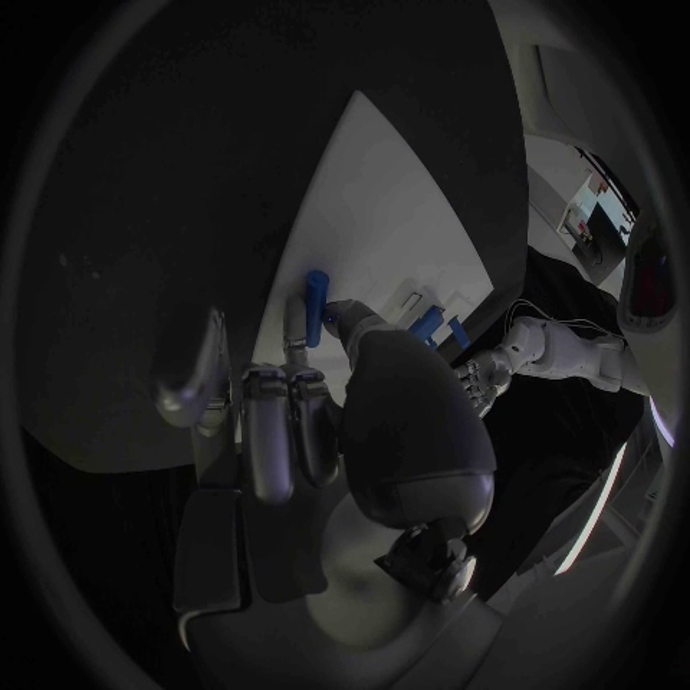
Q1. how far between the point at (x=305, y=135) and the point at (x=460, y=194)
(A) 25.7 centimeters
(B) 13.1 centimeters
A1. (B)

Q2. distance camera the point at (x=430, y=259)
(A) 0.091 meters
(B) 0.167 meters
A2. (B)

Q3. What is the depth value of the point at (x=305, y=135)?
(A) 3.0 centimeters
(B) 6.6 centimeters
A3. (B)

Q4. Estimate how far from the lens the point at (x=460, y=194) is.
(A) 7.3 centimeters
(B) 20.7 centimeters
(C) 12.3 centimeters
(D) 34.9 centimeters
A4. (C)

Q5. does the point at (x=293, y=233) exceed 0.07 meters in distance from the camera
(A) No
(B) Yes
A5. (B)

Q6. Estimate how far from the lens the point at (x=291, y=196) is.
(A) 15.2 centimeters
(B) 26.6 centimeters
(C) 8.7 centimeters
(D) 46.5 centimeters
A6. (C)

